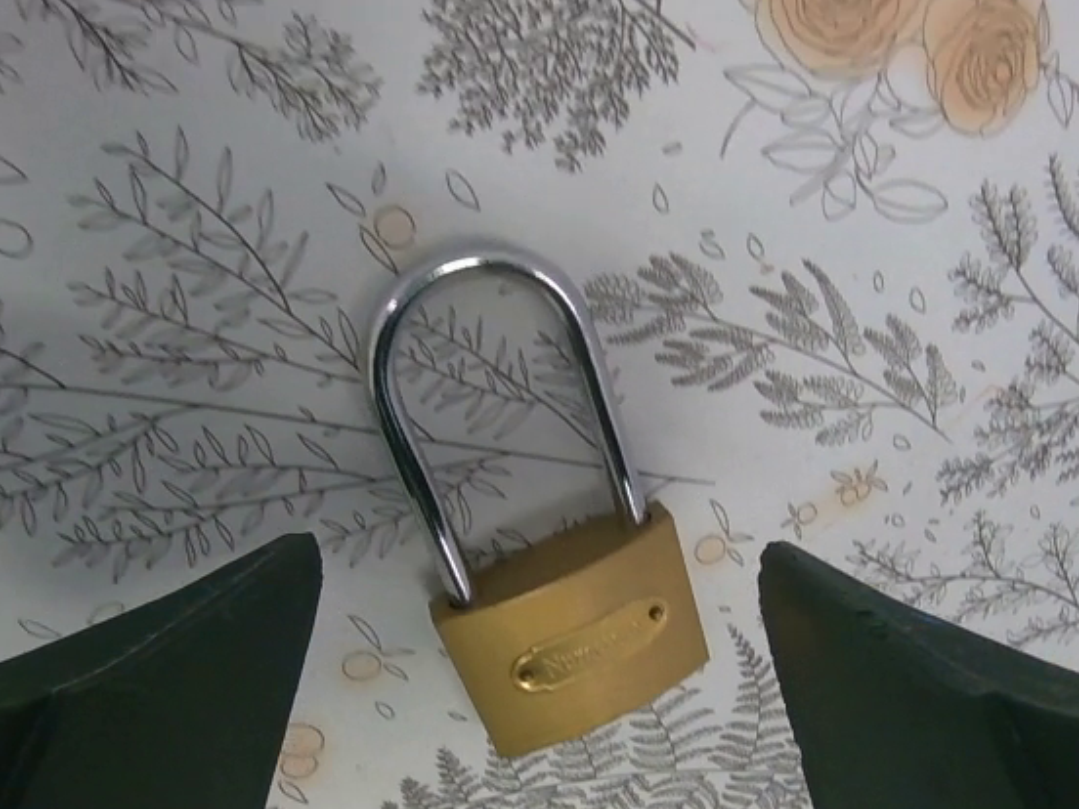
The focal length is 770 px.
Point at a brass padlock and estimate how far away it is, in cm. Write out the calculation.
Pixel: (573, 630)
Endpoints: (424, 530), (623, 449)
Apparent size = √((623 − 424)² + (530 − 449)²) = 215 px
Real size ≈ 4.7 cm
Distance = focal length × real size / apparent size = 770 × 4.7 / 215 = 16.8 cm
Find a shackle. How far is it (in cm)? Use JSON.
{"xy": [491, 258], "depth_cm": 14.7}
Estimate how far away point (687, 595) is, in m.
0.176
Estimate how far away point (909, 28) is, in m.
0.154
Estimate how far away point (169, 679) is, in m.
0.093
